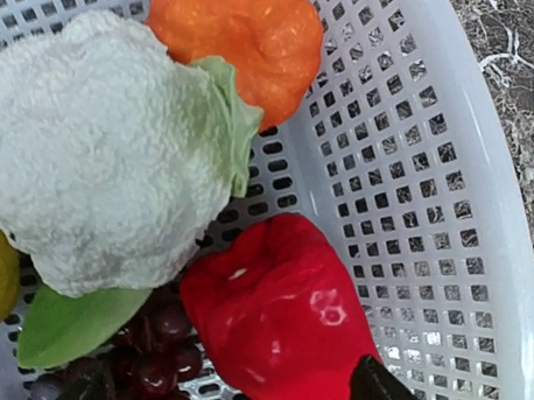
### If you removed whichever of the red pepper near (272, 303) or the cauliflower is further right in the image, which would remain?
The cauliflower

### In the camera's view, should the gripper head left or right to get from the red pepper near (272, 303) to the cauliflower?
Left

